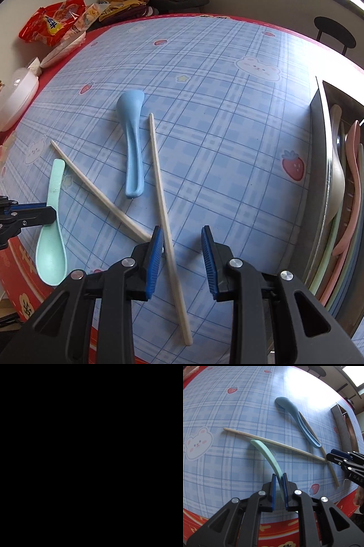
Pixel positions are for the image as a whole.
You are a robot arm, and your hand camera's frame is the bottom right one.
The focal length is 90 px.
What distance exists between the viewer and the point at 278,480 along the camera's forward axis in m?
0.114

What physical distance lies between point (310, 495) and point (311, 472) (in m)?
0.049

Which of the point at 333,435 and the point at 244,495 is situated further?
the point at 333,435

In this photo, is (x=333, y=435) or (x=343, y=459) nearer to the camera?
(x=343, y=459)

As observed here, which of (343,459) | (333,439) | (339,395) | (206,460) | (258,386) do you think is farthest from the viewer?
(339,395)

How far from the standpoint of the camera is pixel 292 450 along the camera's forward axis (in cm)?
15.5

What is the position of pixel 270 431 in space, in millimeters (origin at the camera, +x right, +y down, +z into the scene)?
(-5, -45, 150)

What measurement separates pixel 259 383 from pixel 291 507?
263 millimetres

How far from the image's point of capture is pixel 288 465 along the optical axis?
5.86 inches

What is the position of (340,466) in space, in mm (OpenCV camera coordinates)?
(201, 32, 200)

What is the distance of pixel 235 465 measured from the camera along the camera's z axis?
0.404ft

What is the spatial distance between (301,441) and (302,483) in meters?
0.085

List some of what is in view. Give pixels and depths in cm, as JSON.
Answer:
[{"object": "mint green spoon", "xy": [264, 452], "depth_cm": 11.5}]

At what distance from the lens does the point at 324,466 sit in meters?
0.176

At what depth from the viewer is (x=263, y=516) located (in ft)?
0.395

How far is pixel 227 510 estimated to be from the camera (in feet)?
0.174

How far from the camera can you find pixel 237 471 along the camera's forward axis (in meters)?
0.122

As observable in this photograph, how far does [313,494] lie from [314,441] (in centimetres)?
11.4
